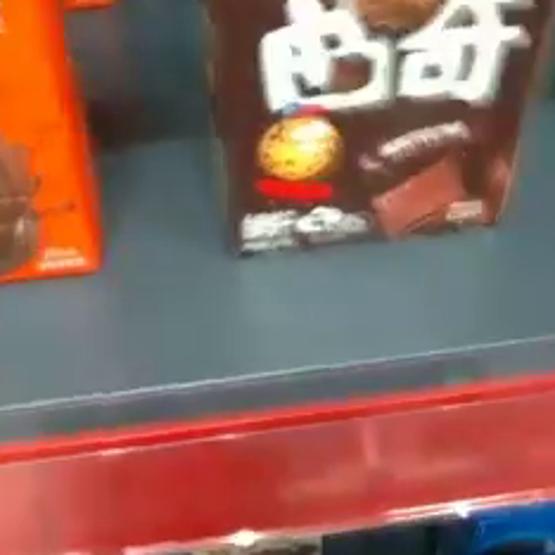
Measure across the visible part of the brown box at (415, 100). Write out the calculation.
Physical span ~ 9.1 cm
Edge pixels: (214, 100), (527, 100)
Span in pixels = 527 - 214 = 313 px
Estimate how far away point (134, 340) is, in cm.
23.3
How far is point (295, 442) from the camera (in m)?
0.219
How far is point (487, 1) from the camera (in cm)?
19.8
